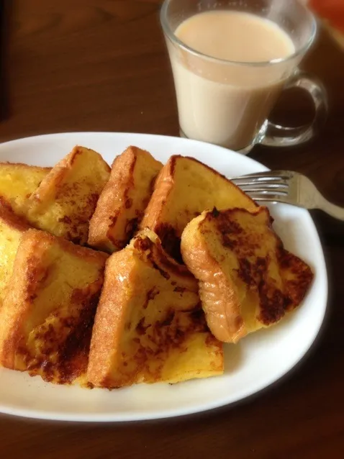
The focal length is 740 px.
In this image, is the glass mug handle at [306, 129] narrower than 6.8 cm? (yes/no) Yes.
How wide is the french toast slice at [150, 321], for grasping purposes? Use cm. 7.9 cm.
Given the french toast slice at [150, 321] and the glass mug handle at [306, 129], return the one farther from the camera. The glass mug handle.
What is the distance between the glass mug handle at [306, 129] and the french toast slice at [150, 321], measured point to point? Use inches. 8.2 in.
